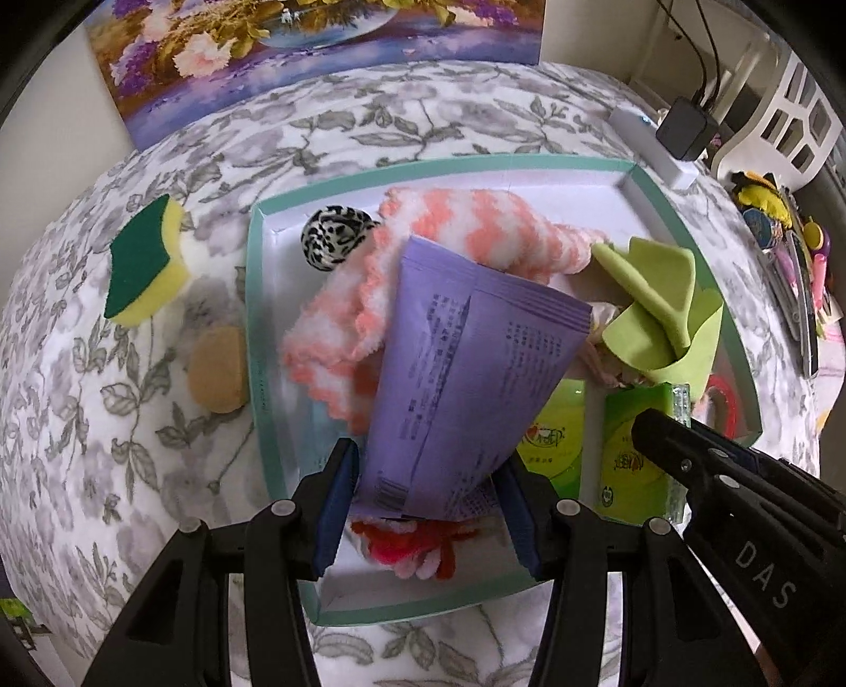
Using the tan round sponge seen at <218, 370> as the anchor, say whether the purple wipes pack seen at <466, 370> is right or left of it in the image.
right
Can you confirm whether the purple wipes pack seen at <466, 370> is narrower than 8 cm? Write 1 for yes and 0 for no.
1
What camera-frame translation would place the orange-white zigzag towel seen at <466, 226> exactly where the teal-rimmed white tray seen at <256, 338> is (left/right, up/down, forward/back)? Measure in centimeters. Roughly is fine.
10 cm to the left, 3 cm down, 5 cm forward
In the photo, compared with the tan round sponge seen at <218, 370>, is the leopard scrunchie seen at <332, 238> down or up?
up
